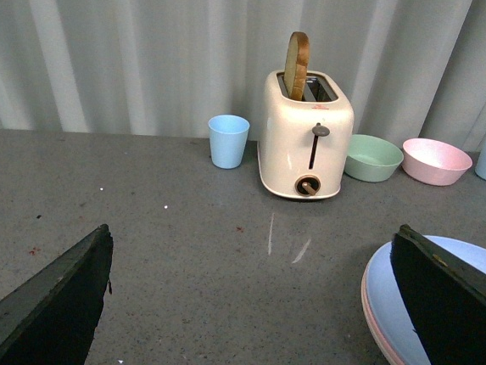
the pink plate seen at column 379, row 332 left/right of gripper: right
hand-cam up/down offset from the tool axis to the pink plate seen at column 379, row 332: down: 24.8 cm
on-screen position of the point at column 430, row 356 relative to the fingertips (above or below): below
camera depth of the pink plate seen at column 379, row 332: 34.2 cm
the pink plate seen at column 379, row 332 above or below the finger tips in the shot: below
